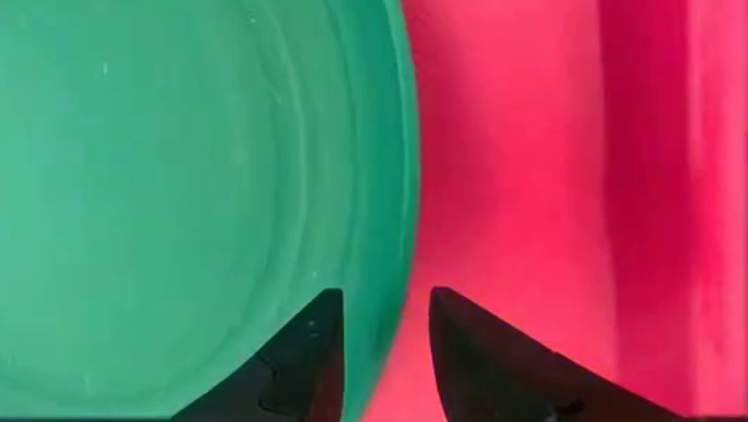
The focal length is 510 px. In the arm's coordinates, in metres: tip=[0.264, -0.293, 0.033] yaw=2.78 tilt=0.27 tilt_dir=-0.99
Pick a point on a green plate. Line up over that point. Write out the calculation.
Green plate: at (125, 168)
Spot straight below the gripper: (398, 283)
Offset right in the picture ≈ -0.085 m
Offset up in the picture ≈ 0.028 m
Picture right, in the arm's axes = (cos(yaw), sin(yaw)) = (cos(2.78), sin(2.78)) = (-0.935, 0.354)
Picture up, in the arm's axes = (-sin(yaw), cos(yaw)) = (-0.354, -0.935)
Move = offset right × picture right + offset up × picture up = -0.085 × (-0.935, 0.354) + 0.028 × (-0.354, -0.935) = (0.070, -0.056) m
Target = tip + move = (0.264, -0.293) + (0.070, -0.056) = (0.334, -0.349) m
Length of the move = √(0.070² + (-0.056)²) = 0.090 m
Lined up before the move (within 0.02 m)? 0.090 ≥ 0.02, so no
